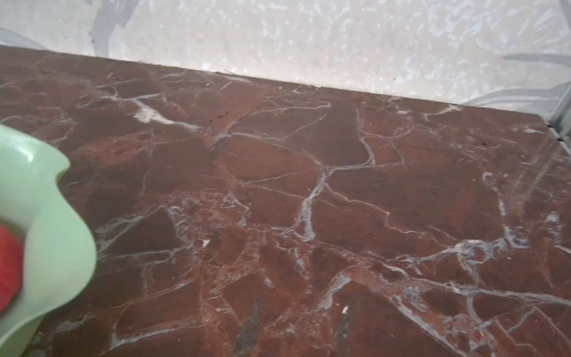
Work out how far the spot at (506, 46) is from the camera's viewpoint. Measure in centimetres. 39.7 centimetres
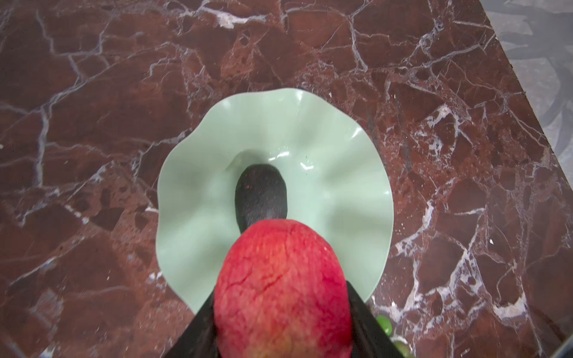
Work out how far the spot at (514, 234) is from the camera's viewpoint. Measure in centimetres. 31.2 centimetres
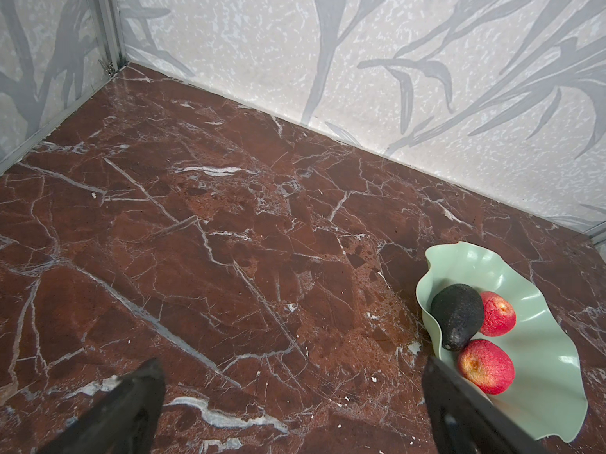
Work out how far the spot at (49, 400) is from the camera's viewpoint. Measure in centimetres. 21.4 centimetres
